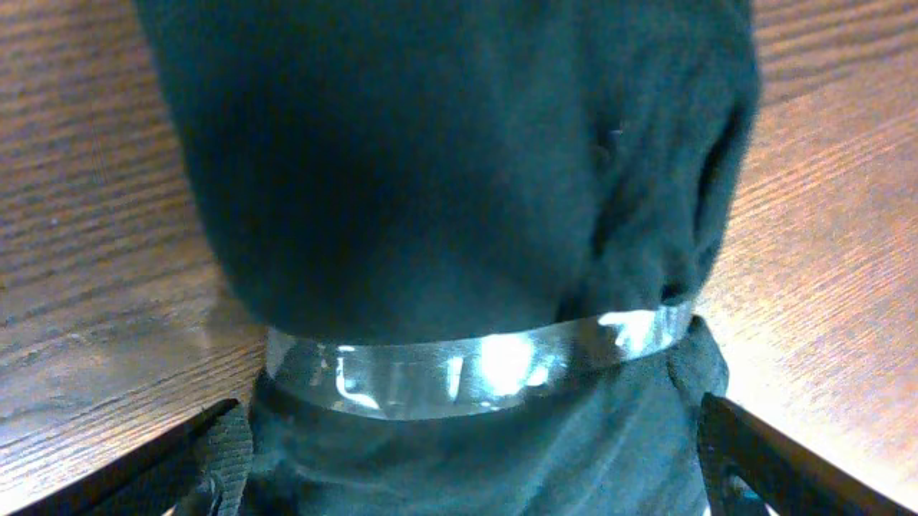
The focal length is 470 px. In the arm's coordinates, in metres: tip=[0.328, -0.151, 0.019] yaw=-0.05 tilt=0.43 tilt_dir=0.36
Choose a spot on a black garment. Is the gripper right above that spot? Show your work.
Black garment: at (383, 159)
Spot straight below the gripper: (411, 363)
Error right in the image ≈ -0.007 m
Error up in the image ≈ 0.052 m
Image right, in the arm's axes = (cos(yaw), sin(yaw)) = (cos(-0.05), sin(-0.05)) = (0.999, -0.050)
Image up, in the arm's axes = (-sin(yaw), cos(yaw)) = (0.050, 0.999)
Move = error right * image right + error up * image up = -0.007 * (0.999, -0.050) + 0.052 * (0.050, 0.999) = (-0.004, 0.052) m
New position = tip + move = (0.328, -0.151) + (-0.004, 0.052) = (0.324, -0.099) m
Distance to move = sqrt((-0.004)^2 + 0.052^2) = 0.052 m
Lined up (within 0.02 m)? 0.052 >= 0.02, so no
